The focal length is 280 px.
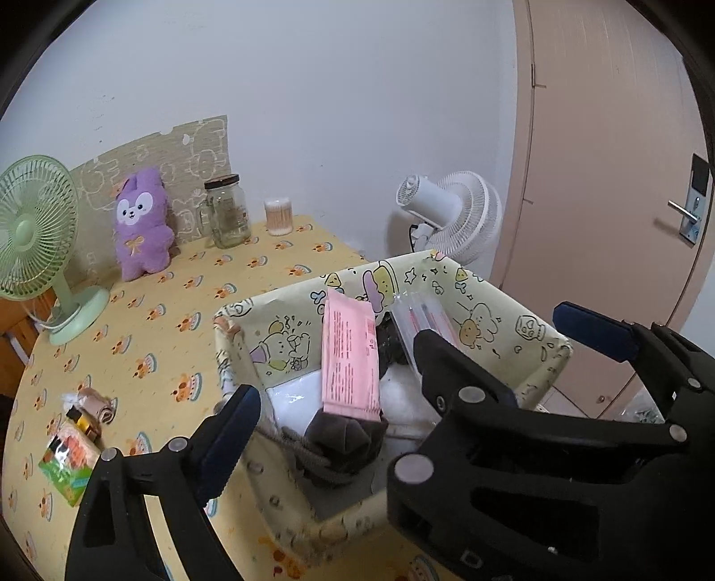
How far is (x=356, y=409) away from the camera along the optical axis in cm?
15.7

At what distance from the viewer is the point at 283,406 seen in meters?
0.212

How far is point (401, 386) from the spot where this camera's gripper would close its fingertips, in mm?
82

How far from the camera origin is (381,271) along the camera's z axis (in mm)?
221

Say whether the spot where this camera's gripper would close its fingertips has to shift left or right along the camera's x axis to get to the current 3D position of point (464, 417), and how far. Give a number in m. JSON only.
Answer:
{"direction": "right", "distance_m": 0.024}

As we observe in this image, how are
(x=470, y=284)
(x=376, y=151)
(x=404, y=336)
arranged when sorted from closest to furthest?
(x=404, y=336) → (x=470, y=284) → (x=376, y=151)

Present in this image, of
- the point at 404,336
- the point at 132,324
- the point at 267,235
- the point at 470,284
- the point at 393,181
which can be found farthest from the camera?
the point at 393,181

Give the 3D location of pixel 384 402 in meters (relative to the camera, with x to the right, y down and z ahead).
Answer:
(0.018, 0.066, 0.197)

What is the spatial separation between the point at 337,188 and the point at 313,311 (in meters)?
0.581

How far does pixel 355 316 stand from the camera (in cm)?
19.5

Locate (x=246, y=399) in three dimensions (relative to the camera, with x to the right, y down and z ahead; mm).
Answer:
(-44, 33, 95)

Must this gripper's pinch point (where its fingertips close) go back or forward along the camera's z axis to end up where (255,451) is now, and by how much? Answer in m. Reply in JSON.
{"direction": "back", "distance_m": 0.027}

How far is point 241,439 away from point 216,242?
1.714 ft

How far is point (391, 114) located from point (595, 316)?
760 mm

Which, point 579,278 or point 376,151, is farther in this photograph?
point 579,278

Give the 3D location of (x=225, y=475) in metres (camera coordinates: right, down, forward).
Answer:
(-0.045, 0.054, 0.072)

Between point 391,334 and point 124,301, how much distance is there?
0.473 m

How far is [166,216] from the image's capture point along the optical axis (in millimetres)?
435

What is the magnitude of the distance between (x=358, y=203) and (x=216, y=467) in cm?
75.9

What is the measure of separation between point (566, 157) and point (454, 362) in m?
1.107

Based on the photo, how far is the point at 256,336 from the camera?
7.48 inches

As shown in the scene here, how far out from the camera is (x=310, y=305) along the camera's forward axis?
0.653ft

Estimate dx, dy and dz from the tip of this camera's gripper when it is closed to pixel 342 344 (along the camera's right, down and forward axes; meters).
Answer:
(-0.011, -0.014, 0.046)

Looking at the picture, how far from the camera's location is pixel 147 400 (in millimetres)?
213

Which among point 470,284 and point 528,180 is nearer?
point 470,284

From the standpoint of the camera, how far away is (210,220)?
1.531 ft

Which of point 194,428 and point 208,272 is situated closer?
point 194,428
